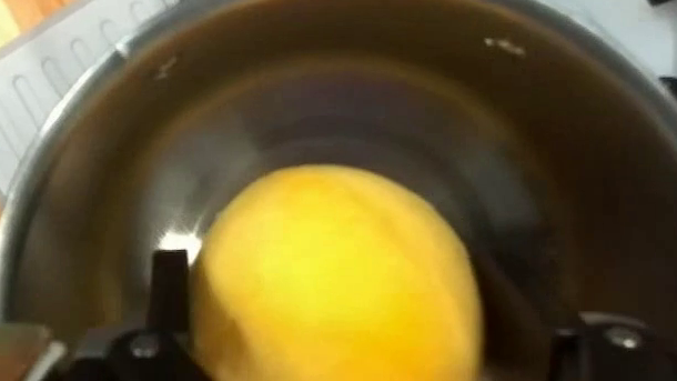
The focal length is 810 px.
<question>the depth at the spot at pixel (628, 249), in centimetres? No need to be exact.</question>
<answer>16cm</answer>
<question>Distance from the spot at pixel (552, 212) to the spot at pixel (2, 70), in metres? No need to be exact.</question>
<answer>0.15m</answer>
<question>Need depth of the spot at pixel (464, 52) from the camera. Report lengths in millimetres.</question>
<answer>158mm</answer>
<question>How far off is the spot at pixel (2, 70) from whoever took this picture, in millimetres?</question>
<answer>225mm</answer>
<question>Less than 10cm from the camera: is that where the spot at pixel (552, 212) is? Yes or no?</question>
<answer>No</answer>
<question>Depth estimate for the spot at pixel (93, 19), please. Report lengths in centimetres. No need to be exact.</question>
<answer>22cm</answer>
